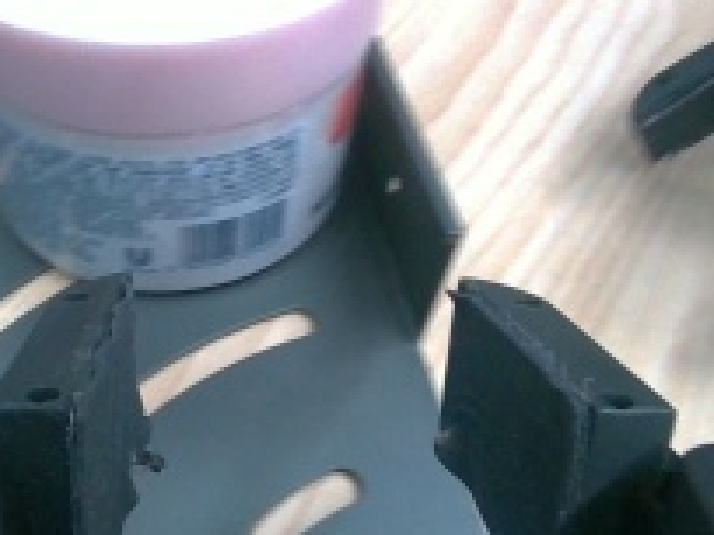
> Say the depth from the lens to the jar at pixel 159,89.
13.0 cm
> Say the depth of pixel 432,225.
16.4 cm
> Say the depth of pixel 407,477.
16.0 cm
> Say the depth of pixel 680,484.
7.5 cm
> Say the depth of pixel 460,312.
10.5 cm
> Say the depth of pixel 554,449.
8.3 cm
